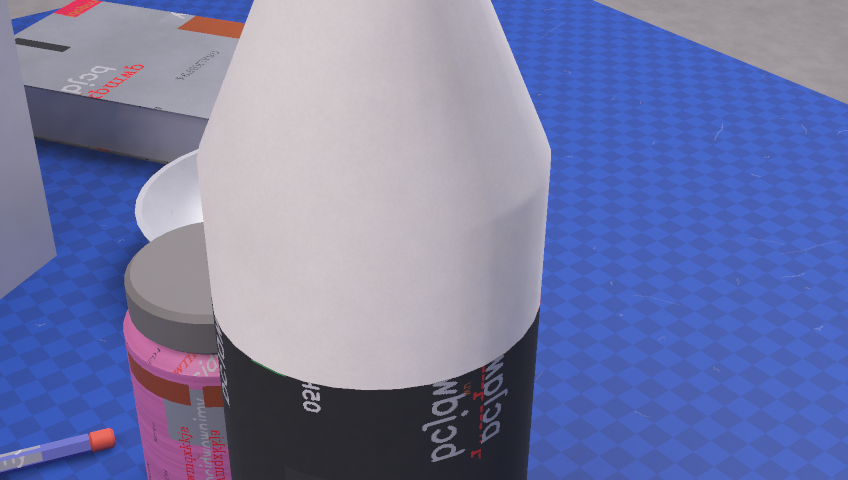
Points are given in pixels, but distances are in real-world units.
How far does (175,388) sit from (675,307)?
0.251 meters

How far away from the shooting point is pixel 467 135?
219mm

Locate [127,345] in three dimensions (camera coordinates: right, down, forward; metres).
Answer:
(-0.094, 0.033, 0.365)

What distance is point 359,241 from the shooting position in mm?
216

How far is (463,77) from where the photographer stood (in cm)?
21.8

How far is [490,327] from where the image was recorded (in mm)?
238

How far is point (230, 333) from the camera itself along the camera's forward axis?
0.248 meters

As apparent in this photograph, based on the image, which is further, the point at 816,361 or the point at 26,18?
the point at 26,18

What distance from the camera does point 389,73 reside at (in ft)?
0.694

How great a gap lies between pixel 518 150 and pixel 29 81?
477 millimetres

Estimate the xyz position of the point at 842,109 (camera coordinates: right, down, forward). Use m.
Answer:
(0.252, -0.078, 0.691)

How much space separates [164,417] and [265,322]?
0.474 feet

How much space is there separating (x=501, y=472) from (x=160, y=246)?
15.8 centimetres

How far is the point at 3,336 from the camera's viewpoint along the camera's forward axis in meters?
0.495

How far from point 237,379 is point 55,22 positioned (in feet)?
1.707

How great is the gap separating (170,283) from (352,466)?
131 millimetres

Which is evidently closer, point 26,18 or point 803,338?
point 803,338

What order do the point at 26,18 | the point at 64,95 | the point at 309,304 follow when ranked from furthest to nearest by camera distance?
the point at 26,18
the point at 64,95
the point at 309,304

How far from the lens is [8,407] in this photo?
17.97 inches

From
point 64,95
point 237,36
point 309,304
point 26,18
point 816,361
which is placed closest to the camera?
point 309,304

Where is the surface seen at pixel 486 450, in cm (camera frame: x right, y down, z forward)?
(1.4, 4.7, 25.7)

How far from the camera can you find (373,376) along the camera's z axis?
234 mm
